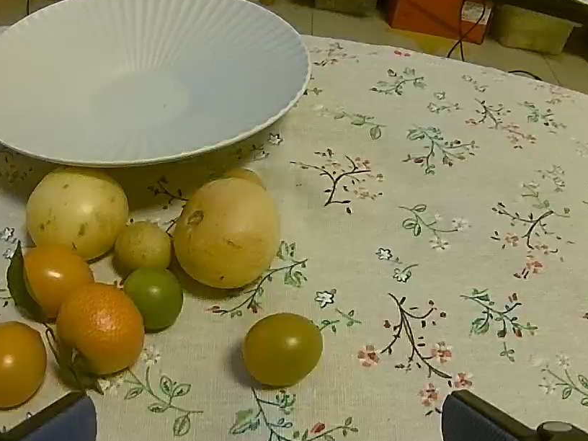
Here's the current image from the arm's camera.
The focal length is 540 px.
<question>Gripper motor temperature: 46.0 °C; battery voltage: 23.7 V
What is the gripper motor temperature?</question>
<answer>46.0 °C</answer>
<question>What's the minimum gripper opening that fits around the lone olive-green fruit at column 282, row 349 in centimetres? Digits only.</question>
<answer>3.2</answer>
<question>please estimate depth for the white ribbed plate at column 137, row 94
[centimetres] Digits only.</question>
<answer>33.4</answer>
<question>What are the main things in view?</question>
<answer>Fruits, a white ribbed dish, a floral tablecloth, gripper tips</answer>
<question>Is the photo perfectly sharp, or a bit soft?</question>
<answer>A bit soft</answer>
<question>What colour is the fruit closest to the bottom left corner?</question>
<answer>Orange</answer>
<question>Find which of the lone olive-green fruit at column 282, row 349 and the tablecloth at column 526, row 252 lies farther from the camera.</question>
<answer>tablecloth</answer>
